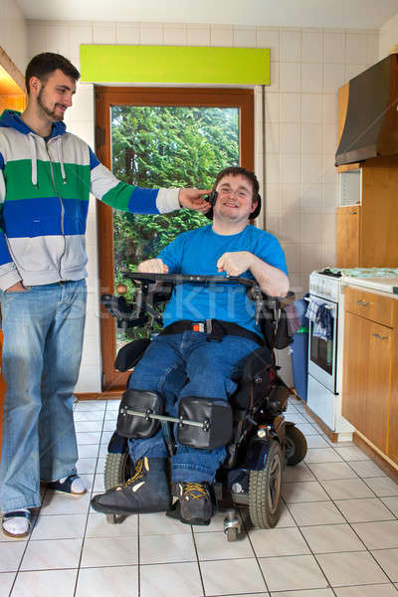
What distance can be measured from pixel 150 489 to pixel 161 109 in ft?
8.53

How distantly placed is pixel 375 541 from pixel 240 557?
0.49 meters

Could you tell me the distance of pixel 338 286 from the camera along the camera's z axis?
2.86 m

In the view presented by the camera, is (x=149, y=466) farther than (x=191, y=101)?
No

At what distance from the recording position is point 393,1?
317 cm

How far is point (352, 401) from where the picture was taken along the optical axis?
2701 mm

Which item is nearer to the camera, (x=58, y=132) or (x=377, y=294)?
(x=58, y=132)

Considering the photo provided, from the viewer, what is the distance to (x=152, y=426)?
1786 millimetres

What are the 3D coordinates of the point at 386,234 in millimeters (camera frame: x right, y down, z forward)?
(1118, -383, 3289)

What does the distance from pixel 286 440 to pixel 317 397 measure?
0.69 m

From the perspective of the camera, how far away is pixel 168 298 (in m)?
2.17

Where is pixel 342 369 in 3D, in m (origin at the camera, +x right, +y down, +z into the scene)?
(0.74, 0.36, 2.82)

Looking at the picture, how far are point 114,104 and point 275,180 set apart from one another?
114 centimetres

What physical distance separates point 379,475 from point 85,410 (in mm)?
1792

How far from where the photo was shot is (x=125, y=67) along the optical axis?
11.3ft

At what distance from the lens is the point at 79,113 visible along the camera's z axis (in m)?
3.44

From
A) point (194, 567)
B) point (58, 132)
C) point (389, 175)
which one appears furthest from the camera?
point (389, 175)

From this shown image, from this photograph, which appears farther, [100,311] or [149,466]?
[100,311]

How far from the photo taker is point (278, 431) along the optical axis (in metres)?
2.09

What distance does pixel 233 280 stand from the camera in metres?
1.79

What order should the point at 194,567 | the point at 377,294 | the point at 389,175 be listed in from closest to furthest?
the point at 194,567
the point at 377,294
the point at 389,175

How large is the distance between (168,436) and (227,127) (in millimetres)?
2438

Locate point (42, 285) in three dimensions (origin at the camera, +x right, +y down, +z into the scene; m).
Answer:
(-0.57, -0.05, 2.00)
